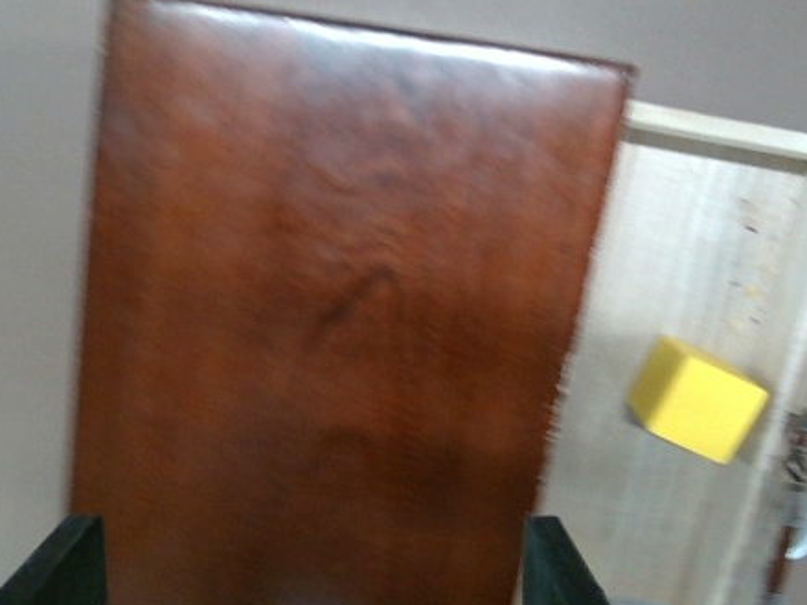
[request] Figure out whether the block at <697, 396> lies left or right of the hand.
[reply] right
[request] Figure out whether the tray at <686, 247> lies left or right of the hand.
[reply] right
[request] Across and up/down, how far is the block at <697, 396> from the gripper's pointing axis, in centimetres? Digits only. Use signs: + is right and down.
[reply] (19.7, 2.7)
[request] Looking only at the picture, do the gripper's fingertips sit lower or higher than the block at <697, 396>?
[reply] lower
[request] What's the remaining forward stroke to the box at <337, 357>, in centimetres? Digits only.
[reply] 20.2
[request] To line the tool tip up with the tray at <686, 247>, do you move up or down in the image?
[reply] up
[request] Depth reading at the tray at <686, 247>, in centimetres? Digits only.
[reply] 42.6
